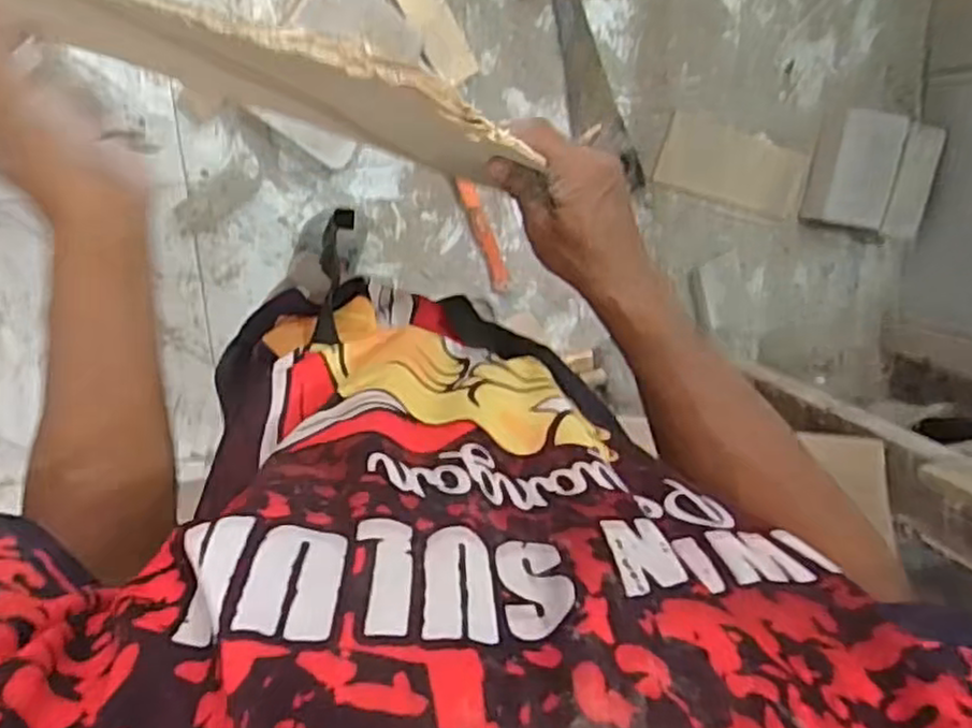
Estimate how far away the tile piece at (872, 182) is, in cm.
138.0
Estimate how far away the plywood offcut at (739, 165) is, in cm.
138.8
